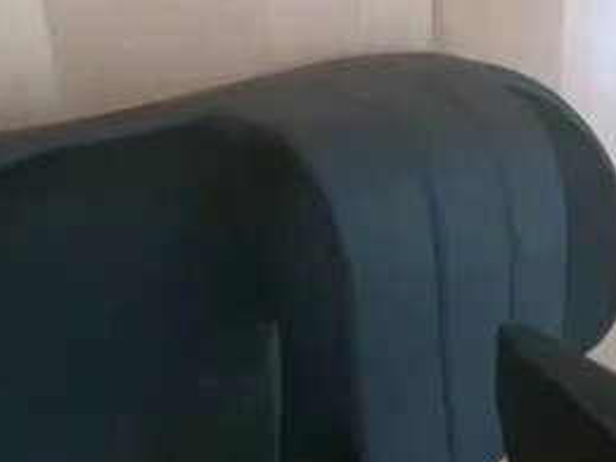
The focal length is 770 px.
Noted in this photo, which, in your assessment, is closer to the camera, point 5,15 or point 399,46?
point 5,15

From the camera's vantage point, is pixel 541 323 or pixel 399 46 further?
pixel 399 46

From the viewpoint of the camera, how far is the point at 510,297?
14.7cm

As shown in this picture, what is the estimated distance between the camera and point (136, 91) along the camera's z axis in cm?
16.4

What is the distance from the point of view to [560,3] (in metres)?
0.218

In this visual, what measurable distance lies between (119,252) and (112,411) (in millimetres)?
30

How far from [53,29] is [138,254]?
0.161 ft

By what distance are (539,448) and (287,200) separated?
54 millimetres

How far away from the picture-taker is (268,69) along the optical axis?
7.01 inches

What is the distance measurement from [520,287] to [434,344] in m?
0.026

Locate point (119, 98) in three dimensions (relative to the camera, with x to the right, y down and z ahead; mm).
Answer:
(-39, -28, 163)

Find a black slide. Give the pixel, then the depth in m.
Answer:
(403, 259), 0.128 m

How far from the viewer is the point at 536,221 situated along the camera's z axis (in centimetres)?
15.2

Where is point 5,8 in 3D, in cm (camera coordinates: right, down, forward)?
(-5.7, -4.2, 14.8)

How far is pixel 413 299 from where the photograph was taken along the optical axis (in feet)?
0.425

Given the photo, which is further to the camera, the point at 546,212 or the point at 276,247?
the point at 546,212

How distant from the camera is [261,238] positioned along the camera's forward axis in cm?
13.1

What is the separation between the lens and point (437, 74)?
0.521 feet
